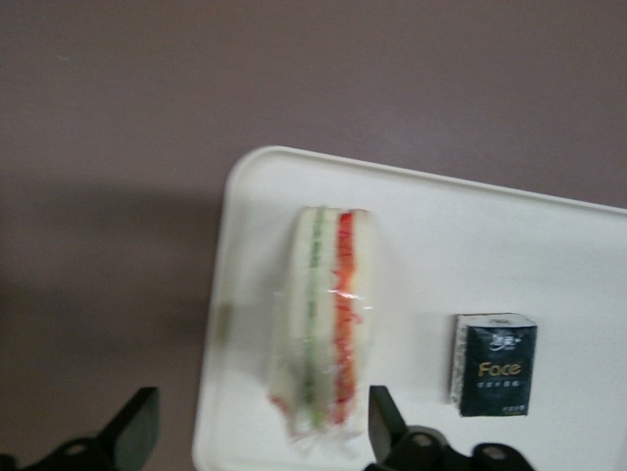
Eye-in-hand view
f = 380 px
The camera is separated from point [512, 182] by 283 mm.
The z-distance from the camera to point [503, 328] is 273 mm.
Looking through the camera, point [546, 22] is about 269 mm away.
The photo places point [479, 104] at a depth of 274 mm.
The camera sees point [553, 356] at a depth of 305 mm.
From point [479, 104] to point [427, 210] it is 84 mm.
